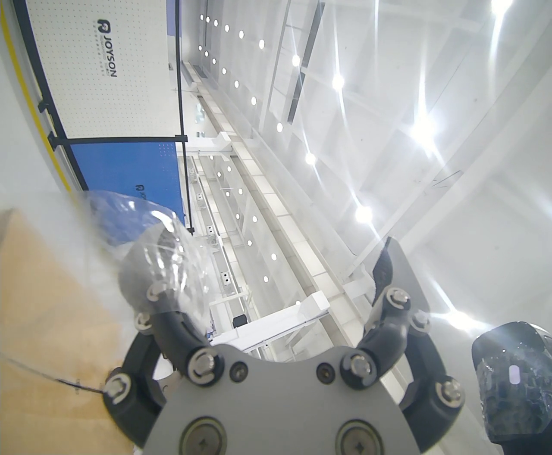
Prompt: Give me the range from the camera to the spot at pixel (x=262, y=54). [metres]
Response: Approx. 7.517 m

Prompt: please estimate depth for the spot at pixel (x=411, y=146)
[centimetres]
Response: Approx. 453.8 cm

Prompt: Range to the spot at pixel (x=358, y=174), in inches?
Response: Approx. 221.7 in

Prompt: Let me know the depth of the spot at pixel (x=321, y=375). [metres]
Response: Approx. 0.060 m

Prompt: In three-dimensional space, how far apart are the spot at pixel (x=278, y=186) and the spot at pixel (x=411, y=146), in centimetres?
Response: Approx. 461.9 cm

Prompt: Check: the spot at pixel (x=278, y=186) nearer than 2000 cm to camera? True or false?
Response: True

